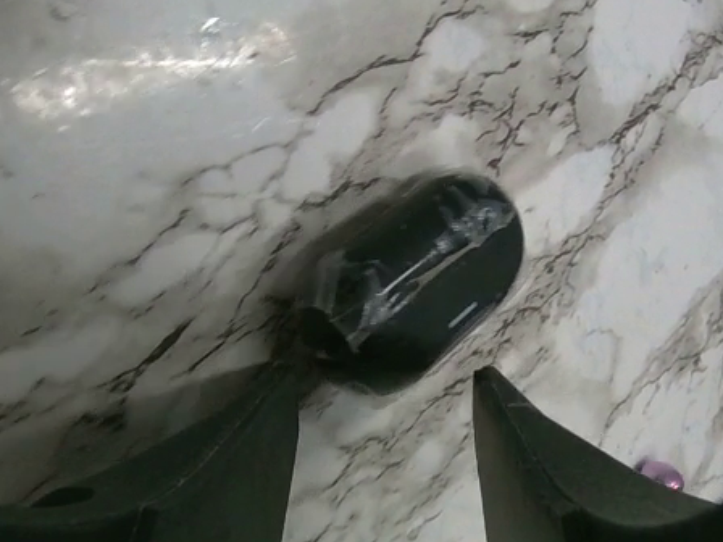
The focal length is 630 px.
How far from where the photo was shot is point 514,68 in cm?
18.5

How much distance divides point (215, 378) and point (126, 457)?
0.079ft

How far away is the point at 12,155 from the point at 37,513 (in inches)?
2.82

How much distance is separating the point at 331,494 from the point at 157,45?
0.114 metres

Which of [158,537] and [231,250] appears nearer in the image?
[158,537]

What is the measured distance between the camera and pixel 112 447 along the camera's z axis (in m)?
0.132

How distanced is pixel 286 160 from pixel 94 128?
0.041 meters

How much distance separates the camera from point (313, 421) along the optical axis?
0.160 metres

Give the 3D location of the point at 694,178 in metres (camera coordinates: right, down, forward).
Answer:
(0.139, -0.039, 0.254)

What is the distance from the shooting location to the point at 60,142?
0.120 m

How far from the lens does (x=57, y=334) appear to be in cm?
12.4

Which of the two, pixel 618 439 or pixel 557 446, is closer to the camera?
pixel 557 446

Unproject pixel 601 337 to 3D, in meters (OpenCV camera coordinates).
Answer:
(0.090, 0.025, 0.229)

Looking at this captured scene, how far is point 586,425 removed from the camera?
0.758 ft

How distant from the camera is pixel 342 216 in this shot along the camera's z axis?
0.157 metres

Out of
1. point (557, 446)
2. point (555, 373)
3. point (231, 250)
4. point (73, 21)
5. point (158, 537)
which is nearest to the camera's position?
point (158, 537)

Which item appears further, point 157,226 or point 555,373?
point 555,373

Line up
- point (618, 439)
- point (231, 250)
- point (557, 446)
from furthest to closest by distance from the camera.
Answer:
point (618, 439) > point (231, 250) > point (557, 446)

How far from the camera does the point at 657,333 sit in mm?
253

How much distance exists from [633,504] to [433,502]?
13.0cm

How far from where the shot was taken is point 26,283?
0.120 meters

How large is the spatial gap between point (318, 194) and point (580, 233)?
0.105m

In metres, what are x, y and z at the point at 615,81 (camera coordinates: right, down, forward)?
(0.088, -0.066, 0.215)
